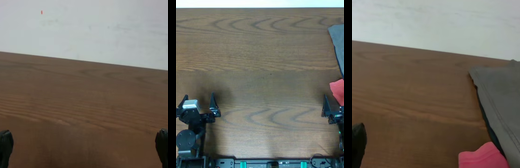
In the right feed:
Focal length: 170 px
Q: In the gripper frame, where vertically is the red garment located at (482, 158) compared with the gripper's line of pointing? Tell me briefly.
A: About 14.0 centimeters down.
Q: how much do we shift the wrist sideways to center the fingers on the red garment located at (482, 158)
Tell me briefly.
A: From here, 5.5 centimeters to the right.
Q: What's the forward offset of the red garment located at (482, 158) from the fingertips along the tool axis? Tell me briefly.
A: Roughly 9.9 centimeters.
